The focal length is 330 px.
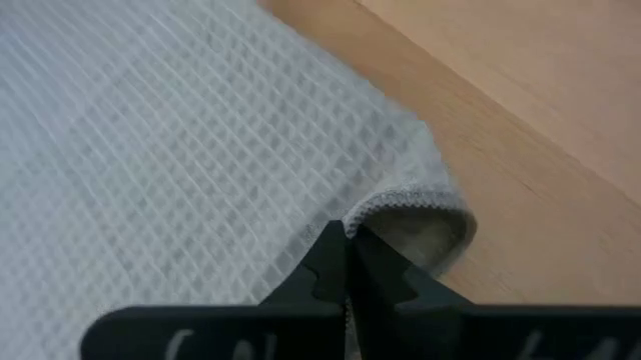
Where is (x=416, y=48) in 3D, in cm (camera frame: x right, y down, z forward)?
(3.9, -5.3, 13.2)

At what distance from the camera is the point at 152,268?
127 millimetres

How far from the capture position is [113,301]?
12.7 cm

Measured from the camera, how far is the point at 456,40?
128 millimetres

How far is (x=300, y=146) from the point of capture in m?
0.123

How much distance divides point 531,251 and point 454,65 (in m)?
0.073

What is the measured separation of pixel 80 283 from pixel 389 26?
16.7cm

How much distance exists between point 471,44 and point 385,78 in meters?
0.035

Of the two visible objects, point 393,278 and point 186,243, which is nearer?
point 393,278

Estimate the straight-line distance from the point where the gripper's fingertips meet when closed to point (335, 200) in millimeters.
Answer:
13

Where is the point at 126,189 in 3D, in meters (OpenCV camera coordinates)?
(-0.083, 0.004, 0.138)

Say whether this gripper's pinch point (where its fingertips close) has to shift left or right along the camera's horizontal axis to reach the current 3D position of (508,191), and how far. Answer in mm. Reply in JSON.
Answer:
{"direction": "right", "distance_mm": 53}

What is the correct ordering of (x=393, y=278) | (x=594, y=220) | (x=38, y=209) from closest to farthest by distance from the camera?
(x=393, y=278) → (x=594, y=220) → (x=38, y=209)

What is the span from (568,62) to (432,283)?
0.345 ft

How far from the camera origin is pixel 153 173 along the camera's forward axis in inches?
5.39

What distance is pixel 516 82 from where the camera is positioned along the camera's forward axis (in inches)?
4.66

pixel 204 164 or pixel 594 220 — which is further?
pixel 204 164

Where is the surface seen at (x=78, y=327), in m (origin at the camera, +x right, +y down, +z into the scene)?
(-0.096, 0.059, 0.127)

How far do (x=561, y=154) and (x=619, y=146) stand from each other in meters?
0.017

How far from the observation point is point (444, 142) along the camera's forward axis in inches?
4.72

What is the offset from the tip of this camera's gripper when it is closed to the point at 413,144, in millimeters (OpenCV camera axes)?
(21, -31, 3)

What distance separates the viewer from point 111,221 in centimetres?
13.6

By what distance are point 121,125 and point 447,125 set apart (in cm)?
14.1

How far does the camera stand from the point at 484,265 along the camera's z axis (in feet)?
0.350

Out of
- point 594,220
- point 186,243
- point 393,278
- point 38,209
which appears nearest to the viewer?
point 393,278

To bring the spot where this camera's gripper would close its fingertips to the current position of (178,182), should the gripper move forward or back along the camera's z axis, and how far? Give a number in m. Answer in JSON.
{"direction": "forward", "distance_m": 0.024}
